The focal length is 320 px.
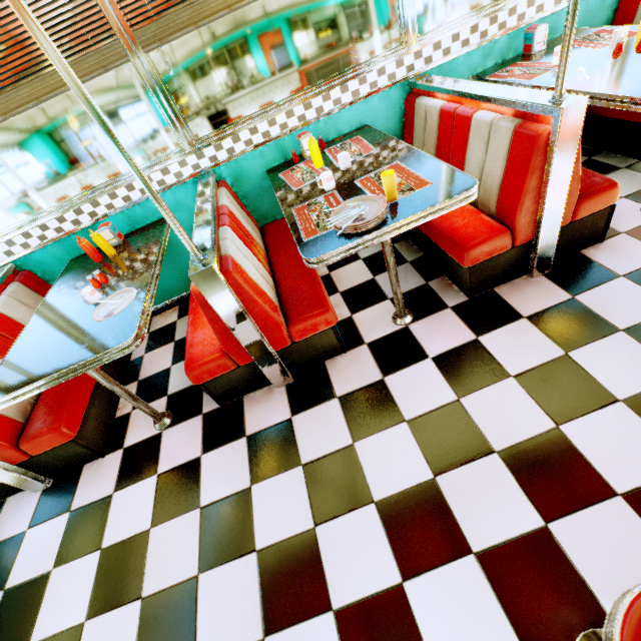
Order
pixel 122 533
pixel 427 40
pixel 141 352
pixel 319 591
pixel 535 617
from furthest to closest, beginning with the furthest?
pixel 141 352 > pixel 427 40 > pixel 122 533 > pixel 319 591 > pixel 535 617

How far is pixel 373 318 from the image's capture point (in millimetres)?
2514

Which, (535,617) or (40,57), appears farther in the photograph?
(40,57)

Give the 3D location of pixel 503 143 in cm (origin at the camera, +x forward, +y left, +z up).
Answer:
(190, -109, 105)

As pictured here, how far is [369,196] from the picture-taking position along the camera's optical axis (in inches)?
71.0

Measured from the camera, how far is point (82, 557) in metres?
1.95

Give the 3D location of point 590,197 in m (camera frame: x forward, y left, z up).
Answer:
(2.02, -1.70, 0.77)

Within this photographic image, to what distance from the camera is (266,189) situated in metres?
3.05

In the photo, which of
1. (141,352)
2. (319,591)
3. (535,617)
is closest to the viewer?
(535,617)

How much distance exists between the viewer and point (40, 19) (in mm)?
2066

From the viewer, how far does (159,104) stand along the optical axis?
8.07 feet

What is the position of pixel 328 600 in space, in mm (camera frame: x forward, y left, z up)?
(1441, -34, -1259)

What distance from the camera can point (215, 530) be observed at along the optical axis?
1.81 meters

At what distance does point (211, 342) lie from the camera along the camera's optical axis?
2217 mm

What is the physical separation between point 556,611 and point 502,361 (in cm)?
114

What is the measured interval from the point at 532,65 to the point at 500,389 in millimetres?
2619

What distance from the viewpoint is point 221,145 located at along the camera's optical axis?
2.72 m

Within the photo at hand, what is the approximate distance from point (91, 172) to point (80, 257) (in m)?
0.77

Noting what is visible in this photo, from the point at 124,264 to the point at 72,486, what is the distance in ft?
5.49

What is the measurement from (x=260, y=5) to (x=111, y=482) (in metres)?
3.54

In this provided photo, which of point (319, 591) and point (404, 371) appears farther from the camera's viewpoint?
point (404, 371)

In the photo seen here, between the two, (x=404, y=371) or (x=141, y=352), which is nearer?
(x=404, y=371)

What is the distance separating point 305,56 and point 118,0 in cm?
128
